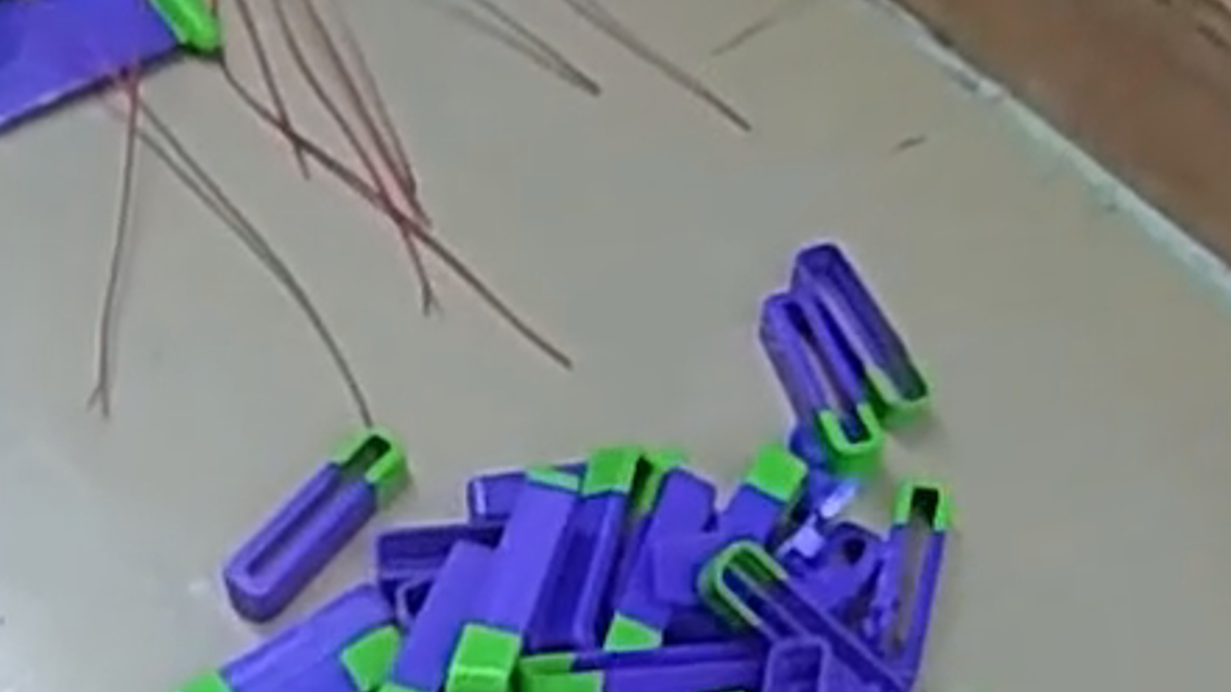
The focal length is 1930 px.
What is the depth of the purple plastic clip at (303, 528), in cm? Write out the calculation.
Edge pixels: (232, 609), (397, 445)
True span ≈ 4.5 cm
Span in the image = sqrt((397 - 232)^2 + (609 - 445)^2) = 233 px
Depth = focal length * true span / span in the image = 1930 * 4.5 / 233 = 37.3 cm
